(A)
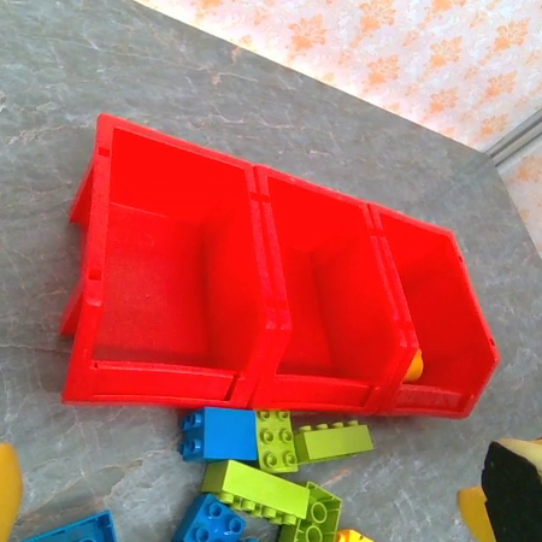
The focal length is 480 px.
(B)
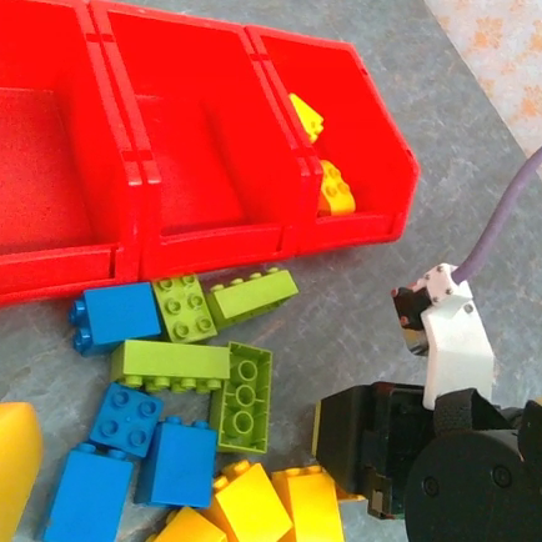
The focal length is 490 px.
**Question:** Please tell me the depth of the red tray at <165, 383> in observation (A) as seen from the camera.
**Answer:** ~28.7 centimeters.

